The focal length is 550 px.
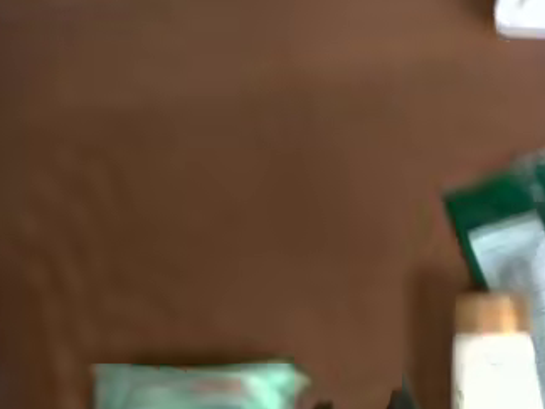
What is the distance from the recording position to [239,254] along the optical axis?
0.42 meters

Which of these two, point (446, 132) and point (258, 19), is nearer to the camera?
point (446, 132)

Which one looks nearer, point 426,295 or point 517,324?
point 517,324

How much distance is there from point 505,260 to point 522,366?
0.271 feet

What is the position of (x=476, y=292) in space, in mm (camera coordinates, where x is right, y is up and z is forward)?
(150, -64, 383)

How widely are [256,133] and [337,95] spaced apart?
0.07 metres

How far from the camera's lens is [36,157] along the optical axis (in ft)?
1.55

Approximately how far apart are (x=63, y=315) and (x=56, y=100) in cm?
18.2

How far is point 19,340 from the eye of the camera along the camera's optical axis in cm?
42.5

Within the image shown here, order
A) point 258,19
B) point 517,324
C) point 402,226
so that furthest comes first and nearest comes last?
point 258,19 → point 402,226 → point 517,324

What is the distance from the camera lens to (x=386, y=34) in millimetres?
462

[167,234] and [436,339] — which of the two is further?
[167,234]

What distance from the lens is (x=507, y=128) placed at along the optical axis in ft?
1.38

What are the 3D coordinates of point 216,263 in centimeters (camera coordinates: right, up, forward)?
(-4.1, -4.5, 42.1)

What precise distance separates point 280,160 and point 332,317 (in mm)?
131

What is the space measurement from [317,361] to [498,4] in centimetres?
30.0

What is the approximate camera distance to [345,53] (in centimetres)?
46.3

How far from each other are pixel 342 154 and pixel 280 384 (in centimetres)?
18.2

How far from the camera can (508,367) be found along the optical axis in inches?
12.64

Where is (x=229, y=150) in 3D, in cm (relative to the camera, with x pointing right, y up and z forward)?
(-3.3, 4.2, 45.0)

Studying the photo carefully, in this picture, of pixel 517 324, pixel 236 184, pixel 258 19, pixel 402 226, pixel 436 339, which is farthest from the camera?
pixel 258 19

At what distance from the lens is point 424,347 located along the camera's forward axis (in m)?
0.38

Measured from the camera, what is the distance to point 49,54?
0.50 meters
